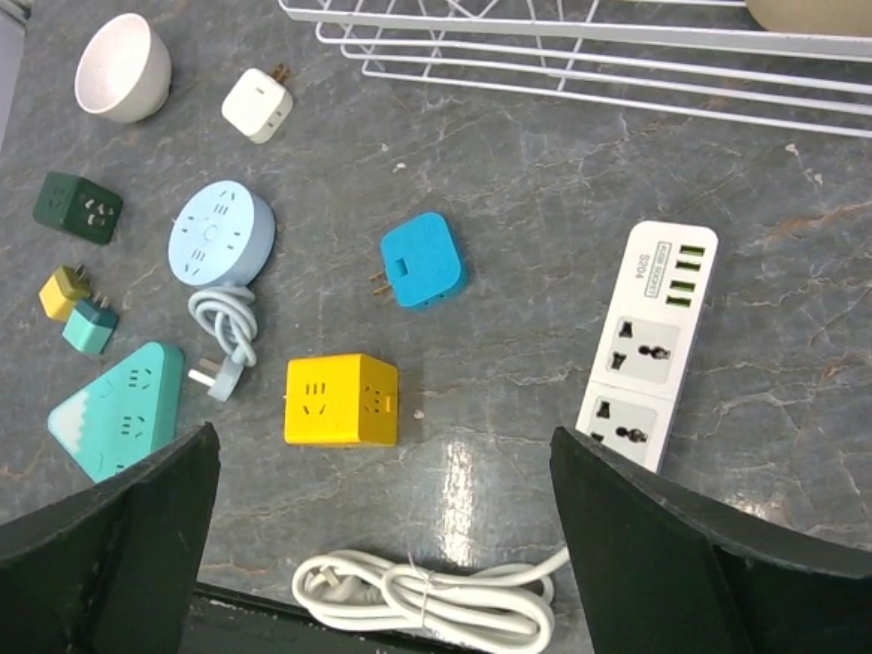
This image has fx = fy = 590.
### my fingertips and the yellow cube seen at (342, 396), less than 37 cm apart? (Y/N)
Y.

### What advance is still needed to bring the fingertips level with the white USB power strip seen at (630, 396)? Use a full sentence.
The approach depth from the fingertips to the white USB power strip seen at (630, 396) is about 12.0 cm.

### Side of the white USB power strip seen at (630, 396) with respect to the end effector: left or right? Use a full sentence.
Aligning the TCP with the white USB power strip seen at (630, 396) requires a shift to the right.

